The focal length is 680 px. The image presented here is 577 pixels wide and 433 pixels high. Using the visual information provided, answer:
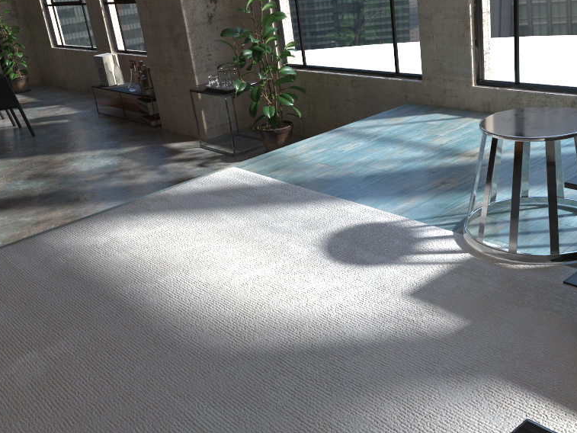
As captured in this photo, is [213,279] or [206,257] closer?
[213,279]

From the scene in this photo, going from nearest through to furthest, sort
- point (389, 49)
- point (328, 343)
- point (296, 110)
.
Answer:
point (328, 343), point (389, 49), point (296, 110)

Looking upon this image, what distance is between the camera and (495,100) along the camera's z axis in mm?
4539

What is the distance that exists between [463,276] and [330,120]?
3643 millimetres

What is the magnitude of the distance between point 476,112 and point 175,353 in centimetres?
311

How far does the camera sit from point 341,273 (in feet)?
8.84

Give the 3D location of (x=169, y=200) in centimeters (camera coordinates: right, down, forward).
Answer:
(-66, -9, 378)

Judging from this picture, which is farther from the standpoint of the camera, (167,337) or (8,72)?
(8,72)

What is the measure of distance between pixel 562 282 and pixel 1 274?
243cm

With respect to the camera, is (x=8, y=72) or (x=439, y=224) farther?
(x=8, y=72)

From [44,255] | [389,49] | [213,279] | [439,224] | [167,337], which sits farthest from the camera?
[389,49]

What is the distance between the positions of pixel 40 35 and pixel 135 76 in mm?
4256

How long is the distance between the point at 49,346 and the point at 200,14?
4563mm

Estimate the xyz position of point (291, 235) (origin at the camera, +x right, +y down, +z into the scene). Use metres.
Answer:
(0.01, 0.09, 3.11)

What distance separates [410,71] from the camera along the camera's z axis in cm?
516

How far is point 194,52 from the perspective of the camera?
6.43m

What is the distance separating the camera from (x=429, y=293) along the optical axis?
246 centimetres

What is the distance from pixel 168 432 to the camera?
1946 millimetres

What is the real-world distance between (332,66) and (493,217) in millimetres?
3183

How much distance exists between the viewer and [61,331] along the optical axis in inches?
101

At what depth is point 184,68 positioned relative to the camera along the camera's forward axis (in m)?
6.58

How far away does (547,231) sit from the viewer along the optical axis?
280 cm

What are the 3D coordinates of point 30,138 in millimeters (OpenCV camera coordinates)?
(-2944, -893, 7831)
